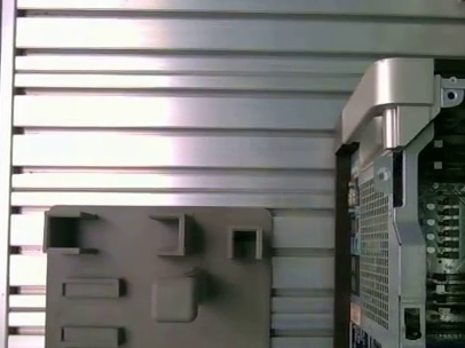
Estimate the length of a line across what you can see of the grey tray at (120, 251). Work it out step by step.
Real size ≈ 21.9 cm
Edges: (44, 312), (269, 314)
Apparent size = √((269 - 44)² + (314 - 312)²) = 225 px
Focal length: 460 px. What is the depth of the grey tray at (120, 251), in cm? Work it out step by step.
Depth = focal length × real size / apparent size = 460 × 21.9 / 225 = 44.8 cm
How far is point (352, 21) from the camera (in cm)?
46.1
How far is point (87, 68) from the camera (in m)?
0.455
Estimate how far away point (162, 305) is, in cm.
30.3
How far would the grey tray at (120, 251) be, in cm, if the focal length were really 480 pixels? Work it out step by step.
Depth = focal length × real size / apparent size = 480 × 21.9 / 225 = 46.7 cm
